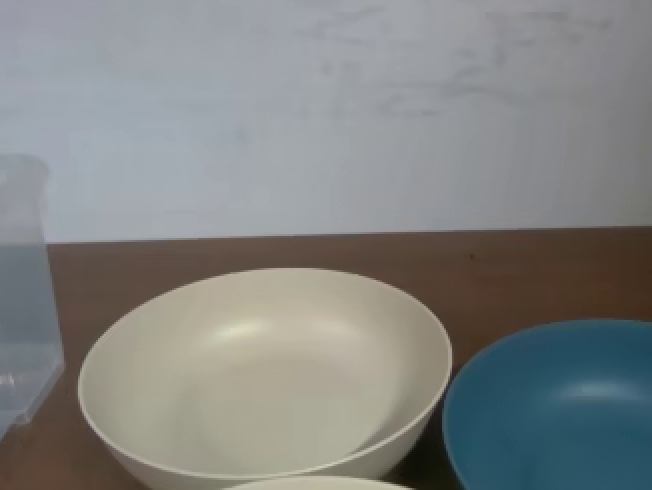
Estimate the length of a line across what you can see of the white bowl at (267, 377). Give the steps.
Actual span ~ 19.2 cm
Opposite edges: (81, 400), (451, 358)
Apparent span = sqrt((451 - 81)**2 + (400 - 358)**2) = 372 px
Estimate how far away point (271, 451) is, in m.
0.359
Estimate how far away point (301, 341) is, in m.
0.444
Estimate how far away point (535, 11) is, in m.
0.533
